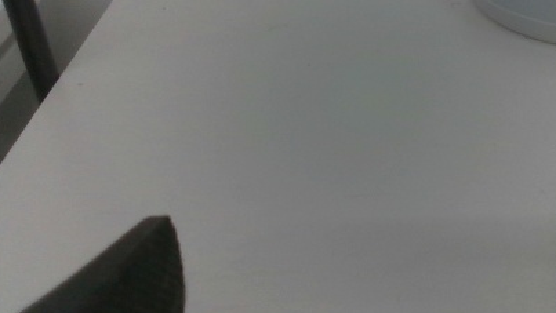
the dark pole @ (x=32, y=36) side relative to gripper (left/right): left
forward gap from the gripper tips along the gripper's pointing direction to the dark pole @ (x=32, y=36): 12.5in
